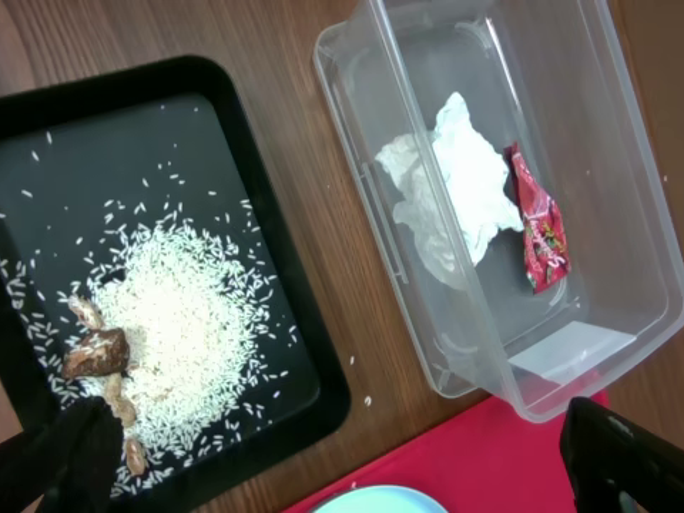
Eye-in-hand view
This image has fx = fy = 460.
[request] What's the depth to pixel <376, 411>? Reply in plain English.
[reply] Somewhere near 0.379 meters.
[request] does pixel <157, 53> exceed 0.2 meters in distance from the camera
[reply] yes
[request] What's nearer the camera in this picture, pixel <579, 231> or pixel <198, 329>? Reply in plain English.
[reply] I'd say pixel <198, 329>.
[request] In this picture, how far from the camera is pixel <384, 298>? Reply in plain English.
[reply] The camera is 0.383 meters from pixel <384, 298>.
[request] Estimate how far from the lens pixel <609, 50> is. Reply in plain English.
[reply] Around 0.346 meters.
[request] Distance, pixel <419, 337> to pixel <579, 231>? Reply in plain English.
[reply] Somewhere around 0.181 meters.
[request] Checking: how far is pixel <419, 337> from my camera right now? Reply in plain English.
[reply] Pixel <419, 337> sits about 0.392 meters away.
